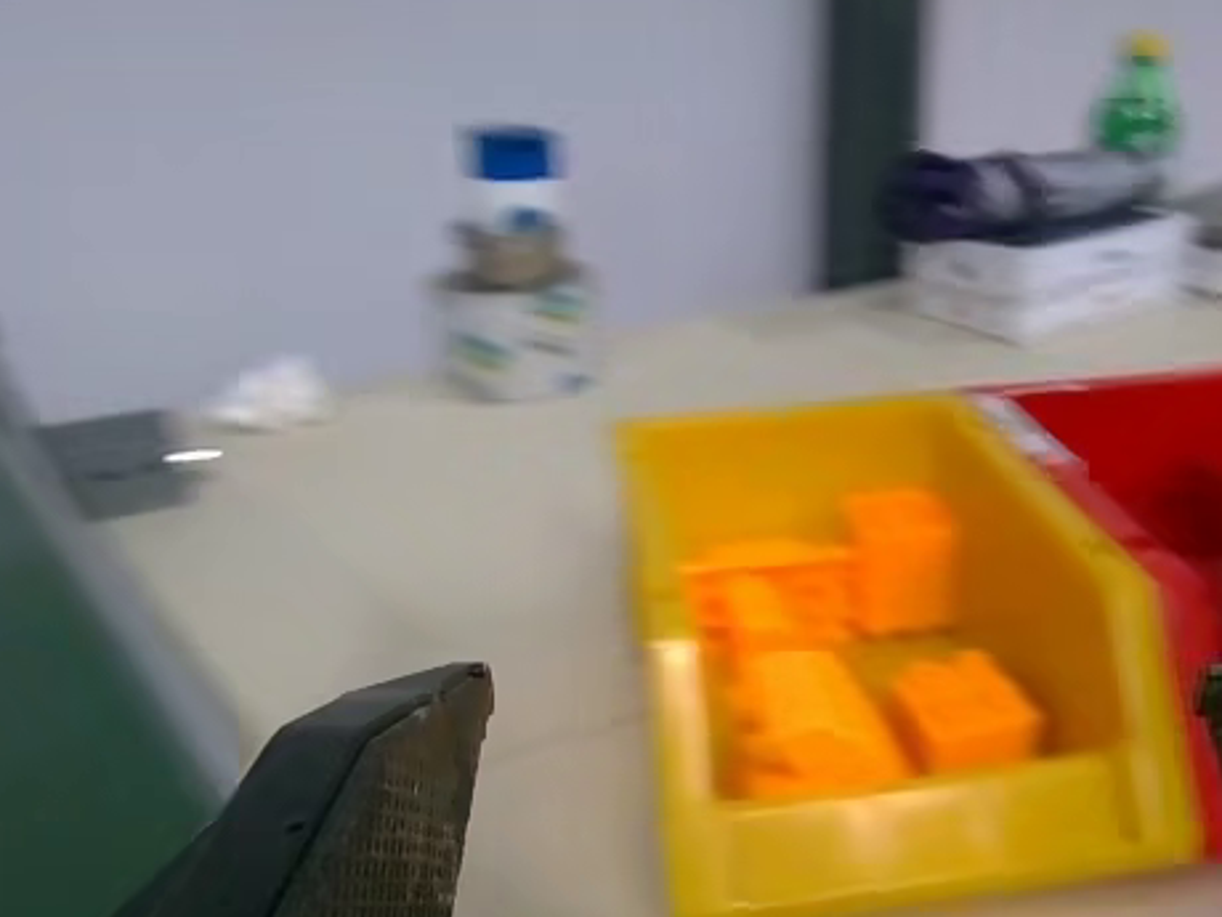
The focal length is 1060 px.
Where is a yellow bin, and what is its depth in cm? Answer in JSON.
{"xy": [1053, 596], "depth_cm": 27.5}
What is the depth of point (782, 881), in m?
0.232
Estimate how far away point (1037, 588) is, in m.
0.284
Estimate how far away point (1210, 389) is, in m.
0.361
